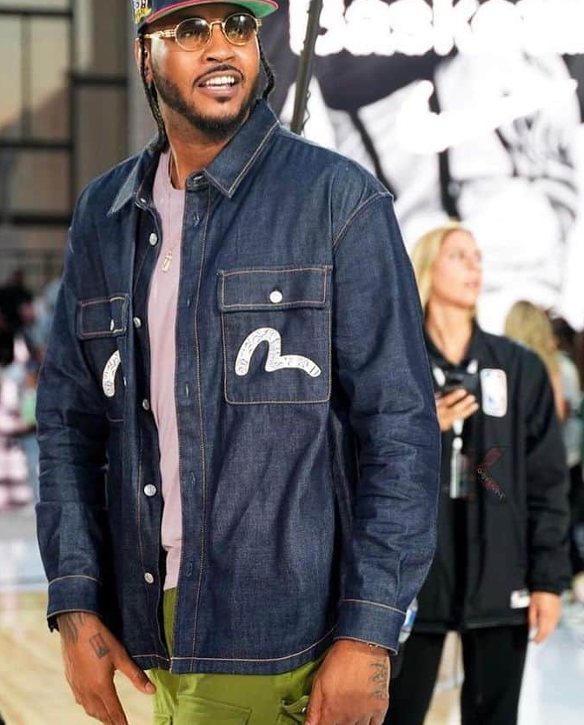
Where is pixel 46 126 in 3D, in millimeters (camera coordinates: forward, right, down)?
(27255, -4056, -3895)

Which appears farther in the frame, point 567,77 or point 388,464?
point 567,77

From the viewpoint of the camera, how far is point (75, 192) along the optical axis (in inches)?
1107

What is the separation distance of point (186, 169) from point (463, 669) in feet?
7.22

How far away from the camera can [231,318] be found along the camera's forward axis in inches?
90.3

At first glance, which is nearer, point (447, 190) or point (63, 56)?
point (447, 190)

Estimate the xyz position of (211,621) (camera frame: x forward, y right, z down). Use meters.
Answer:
(2.29, -0.11, 0.35)

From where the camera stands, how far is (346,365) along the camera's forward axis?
2307 millimetres

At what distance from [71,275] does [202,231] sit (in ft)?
0.94

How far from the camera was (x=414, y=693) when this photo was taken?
4177mm

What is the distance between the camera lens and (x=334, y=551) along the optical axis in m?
2.33

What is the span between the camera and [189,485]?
7.53 ft

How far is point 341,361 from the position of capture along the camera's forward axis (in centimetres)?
231

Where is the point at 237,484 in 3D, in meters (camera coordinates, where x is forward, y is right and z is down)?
(2.27, -0.07, 0.17)

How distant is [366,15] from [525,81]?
5.32 feet

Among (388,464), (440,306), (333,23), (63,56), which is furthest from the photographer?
(63,56)

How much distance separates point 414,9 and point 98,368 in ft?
43.3

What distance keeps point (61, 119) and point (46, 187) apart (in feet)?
3.79

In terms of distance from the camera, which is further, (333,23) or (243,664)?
(333,23)

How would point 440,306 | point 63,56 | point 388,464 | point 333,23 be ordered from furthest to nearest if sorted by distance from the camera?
point 63,56, point 333,23, point 440,306, point 388,464

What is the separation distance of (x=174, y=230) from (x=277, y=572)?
0.52 m

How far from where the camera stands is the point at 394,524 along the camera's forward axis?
2235mm

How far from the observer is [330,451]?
2328mm
